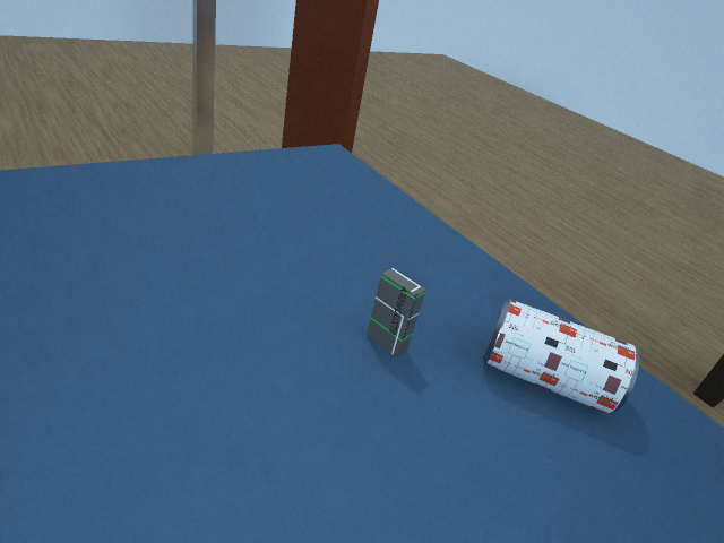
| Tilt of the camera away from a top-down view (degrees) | 56° |
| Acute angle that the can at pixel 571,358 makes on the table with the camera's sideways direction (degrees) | 23° |
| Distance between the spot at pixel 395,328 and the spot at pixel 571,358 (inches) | 6 inches |
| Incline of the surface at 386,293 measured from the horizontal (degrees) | 90° |
